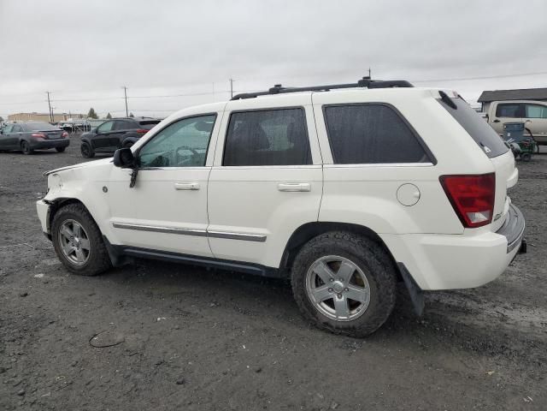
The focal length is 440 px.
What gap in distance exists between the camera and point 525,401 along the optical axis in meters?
2.60

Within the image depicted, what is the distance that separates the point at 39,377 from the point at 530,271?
4.61 metres

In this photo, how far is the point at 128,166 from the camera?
13.7 ft

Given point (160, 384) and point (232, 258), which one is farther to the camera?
point (232, 258)

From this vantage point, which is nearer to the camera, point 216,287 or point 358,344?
point 358,344

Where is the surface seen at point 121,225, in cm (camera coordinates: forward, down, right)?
(434, 20, -150)

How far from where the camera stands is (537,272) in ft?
15.0

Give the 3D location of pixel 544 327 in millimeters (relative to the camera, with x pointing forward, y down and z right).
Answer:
(3469, 965, 2149)

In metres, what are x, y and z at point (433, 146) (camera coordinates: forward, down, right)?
(2.95, -0.39, 1.08)

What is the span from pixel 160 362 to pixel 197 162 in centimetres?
172

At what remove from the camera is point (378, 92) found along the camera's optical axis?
10.5 ft

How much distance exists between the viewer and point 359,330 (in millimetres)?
3314

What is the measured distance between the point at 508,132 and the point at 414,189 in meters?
14.3

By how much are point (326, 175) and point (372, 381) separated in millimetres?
1445

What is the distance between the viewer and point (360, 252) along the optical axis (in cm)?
318

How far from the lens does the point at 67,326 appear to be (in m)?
3.63

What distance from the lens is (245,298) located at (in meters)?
4.16

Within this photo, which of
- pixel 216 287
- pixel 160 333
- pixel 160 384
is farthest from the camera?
pixel 216 287

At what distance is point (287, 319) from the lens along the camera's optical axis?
3.71 metres

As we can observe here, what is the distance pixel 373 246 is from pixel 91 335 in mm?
2320

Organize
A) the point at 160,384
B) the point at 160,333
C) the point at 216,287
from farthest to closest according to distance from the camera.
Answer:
the point at 216,287, the point at 160,333, the point at 160,384

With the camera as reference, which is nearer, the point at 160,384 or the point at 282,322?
the point at 160,384

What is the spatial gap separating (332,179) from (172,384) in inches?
70.2
